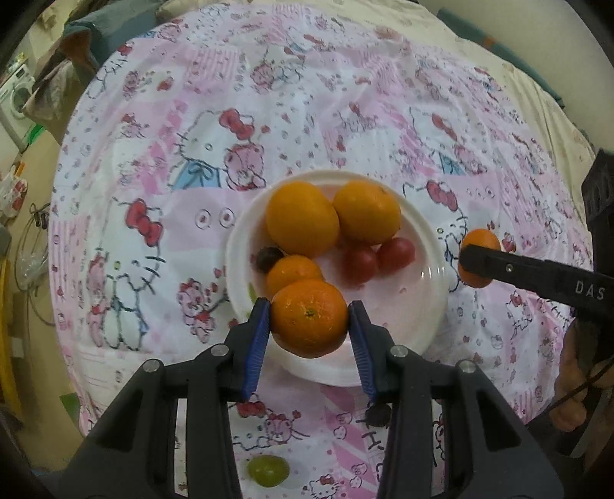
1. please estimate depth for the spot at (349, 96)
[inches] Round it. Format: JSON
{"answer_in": 12}
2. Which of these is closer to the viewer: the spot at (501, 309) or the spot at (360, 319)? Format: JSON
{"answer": "spot at (360, 319)"}
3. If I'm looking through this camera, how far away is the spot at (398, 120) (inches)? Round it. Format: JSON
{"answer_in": 12}
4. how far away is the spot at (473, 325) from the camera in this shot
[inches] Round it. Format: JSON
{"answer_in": 8}
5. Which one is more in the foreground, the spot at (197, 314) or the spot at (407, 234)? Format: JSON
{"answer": "spot at (197, 314)"}
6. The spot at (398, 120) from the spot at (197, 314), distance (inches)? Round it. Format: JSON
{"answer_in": 14}
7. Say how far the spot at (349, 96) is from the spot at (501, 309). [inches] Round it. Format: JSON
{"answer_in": 14}
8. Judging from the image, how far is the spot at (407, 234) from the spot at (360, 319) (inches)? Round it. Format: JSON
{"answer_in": 6}
